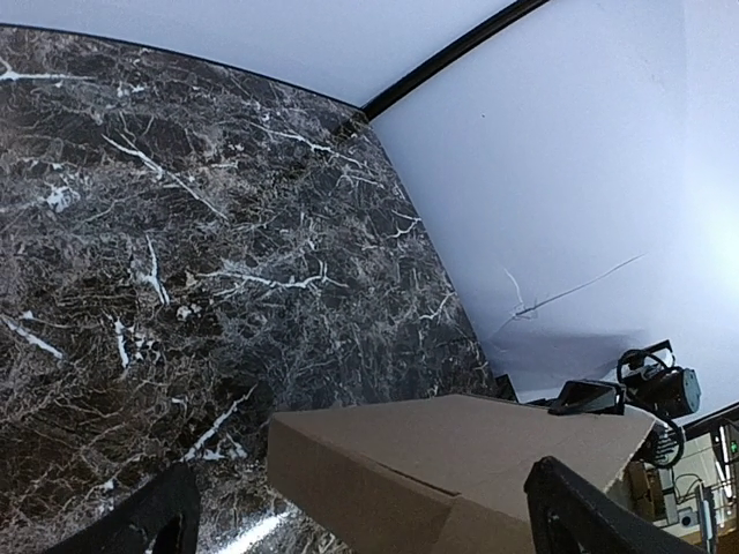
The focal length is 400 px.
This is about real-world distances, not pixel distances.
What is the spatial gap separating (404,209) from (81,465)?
2.368 ft

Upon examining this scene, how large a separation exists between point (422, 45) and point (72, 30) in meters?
0.688

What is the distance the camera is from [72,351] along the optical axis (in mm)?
243

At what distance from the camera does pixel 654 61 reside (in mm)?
580

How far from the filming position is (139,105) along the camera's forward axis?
1.255ft

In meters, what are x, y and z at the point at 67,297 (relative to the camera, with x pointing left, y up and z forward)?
(0.232, -0.015, 0.256)

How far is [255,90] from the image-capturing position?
22.73 inches

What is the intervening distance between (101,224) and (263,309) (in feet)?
0.625

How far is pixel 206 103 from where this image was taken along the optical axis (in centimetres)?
47.3

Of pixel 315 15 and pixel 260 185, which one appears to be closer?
pixel 260 185

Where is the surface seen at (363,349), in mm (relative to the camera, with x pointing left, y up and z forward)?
(-5, -93, 516)

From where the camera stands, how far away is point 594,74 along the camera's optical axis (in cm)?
66.0

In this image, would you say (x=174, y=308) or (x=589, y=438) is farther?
(x=174, y=308)

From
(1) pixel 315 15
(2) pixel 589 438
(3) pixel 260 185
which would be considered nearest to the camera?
(2) pixel 589 438

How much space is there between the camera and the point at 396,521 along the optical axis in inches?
6.89

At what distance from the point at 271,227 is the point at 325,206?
13.4 centimetres

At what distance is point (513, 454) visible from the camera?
0.213 meters

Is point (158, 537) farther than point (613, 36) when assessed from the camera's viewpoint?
No

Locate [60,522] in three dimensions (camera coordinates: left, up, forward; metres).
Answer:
(0.205, -0.167, 0.180)

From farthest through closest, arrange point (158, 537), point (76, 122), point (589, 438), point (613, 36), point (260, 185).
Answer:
point (613, 36) > point (260, 185) > point (76, 122) > point (589, 438) > point (158, 537)

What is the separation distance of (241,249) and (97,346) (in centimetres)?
20.0

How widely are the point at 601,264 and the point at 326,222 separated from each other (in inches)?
22.80

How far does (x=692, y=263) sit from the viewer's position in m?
0.613
